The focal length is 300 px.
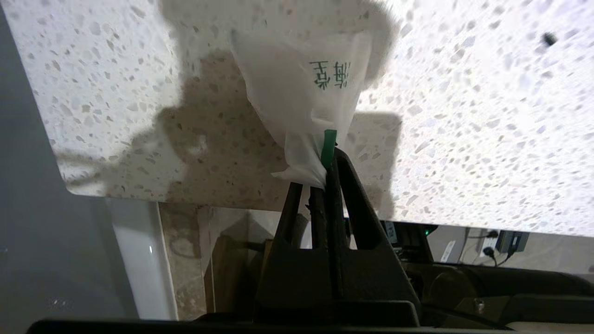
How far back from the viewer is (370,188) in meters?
0.163

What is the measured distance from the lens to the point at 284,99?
104 millimetres

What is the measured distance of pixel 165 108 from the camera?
0.142 m

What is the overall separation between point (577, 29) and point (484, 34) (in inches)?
1.50

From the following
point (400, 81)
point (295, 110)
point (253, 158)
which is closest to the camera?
point (295, 110)

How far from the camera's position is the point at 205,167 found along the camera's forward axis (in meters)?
0.158

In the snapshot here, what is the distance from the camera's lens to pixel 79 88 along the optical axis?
13.8cm

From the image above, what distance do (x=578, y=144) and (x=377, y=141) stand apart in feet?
0.330

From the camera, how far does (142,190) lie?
16.6cm

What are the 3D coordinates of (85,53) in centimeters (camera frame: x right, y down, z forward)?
(-9.1, -5.0, 13.0)

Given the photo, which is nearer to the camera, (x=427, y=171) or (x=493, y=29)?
(x=493, y=29)

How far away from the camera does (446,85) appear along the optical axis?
13.6 cm

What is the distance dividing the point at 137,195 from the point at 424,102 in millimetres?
157

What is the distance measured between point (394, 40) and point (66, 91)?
149mm

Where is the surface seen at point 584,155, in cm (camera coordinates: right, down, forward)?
(14.6, -0.7, 15.2)

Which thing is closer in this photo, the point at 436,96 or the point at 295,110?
the point at 295,110

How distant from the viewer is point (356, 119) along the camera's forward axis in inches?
5.66
